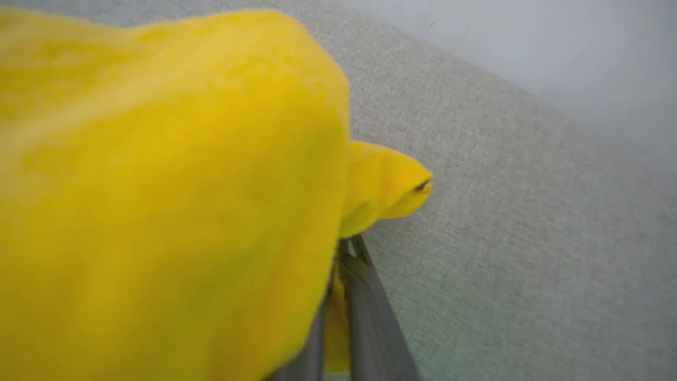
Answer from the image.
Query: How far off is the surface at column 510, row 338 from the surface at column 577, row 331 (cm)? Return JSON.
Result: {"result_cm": 3.4}
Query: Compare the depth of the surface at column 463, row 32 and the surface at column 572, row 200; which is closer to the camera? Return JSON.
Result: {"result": "surface at column 572, row 200"}
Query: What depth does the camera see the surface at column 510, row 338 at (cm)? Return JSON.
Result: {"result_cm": 10.3}
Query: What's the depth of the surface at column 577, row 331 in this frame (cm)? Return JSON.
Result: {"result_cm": 10.7}
